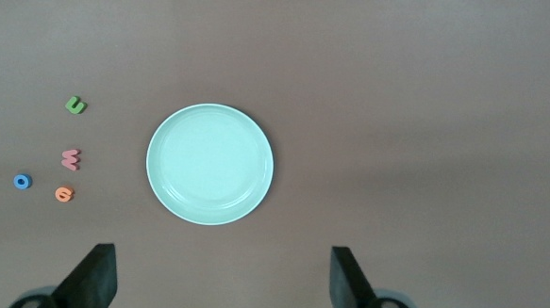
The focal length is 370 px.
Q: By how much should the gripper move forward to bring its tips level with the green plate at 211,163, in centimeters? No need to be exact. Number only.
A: 43
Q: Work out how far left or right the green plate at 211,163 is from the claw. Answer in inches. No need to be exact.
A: left: 2
